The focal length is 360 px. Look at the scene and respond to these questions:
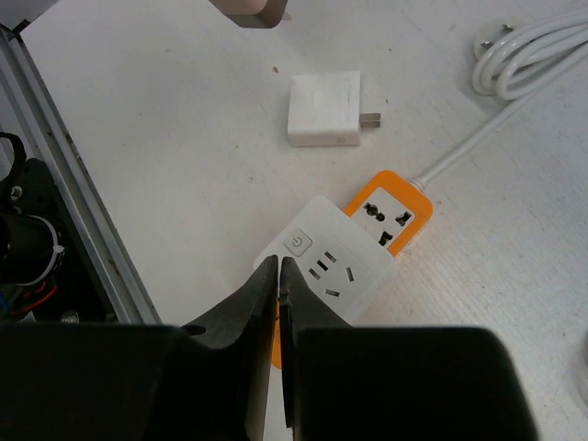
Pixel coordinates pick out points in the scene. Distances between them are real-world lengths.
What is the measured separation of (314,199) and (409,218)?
81 millimetres

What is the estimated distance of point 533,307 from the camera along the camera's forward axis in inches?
9.77

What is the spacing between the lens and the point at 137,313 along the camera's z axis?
32.3cm

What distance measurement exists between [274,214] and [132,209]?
140 mm

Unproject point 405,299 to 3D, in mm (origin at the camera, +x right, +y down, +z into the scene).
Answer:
(83, 55, 269)

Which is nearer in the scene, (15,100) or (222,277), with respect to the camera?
(222,277)

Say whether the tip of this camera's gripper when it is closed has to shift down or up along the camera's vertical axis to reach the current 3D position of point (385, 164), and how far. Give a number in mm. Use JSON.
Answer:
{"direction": "up", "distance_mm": 66}

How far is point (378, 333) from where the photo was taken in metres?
0.04

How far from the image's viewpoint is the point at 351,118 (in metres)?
0.27

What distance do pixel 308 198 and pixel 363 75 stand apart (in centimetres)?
11.7

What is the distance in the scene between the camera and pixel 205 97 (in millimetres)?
342

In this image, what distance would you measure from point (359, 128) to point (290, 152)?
65mm

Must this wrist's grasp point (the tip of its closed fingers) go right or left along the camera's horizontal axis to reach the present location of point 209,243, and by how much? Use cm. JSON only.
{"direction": "left", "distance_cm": 6.8}

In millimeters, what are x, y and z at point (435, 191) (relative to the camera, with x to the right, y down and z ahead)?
(109, -27, 278)

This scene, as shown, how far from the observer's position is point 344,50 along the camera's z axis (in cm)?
31.6

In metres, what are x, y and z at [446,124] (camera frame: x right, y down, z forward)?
(0.121, -0.081, 0.284)

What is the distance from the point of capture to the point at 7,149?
391 millimetres

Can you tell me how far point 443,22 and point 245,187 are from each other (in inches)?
8.57

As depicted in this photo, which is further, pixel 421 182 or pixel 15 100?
pixel 15 100

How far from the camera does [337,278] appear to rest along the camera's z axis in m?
0.19

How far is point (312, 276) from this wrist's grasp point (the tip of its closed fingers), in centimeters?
5.1

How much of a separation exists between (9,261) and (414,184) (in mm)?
327

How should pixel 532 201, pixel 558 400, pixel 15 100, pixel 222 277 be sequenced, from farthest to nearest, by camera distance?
1. pixel 15 100
2. pixel 222 277
3. pixel 532 201
4. pixel 558 400

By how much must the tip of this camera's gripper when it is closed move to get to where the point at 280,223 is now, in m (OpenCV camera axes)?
(-0.005, -0.019, 0.153)

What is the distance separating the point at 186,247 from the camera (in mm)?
319

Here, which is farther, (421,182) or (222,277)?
(222,277)

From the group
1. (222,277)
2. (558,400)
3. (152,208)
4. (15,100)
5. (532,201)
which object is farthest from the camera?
(15,100)
